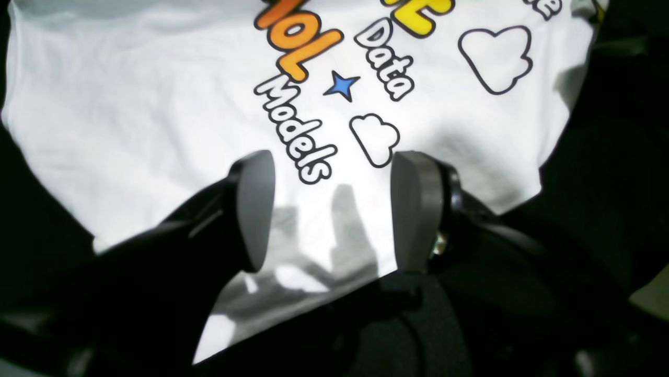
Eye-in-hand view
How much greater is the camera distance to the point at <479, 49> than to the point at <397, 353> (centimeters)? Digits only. 4.0
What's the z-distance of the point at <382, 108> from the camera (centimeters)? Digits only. 21.9
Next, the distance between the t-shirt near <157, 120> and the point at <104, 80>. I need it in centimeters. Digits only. 6.9
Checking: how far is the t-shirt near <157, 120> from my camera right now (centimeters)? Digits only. 23.2
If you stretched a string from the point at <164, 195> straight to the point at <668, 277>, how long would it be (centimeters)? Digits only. 35.7
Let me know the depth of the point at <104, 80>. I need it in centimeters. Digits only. 24.5
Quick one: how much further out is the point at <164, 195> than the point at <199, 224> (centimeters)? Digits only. 14.8
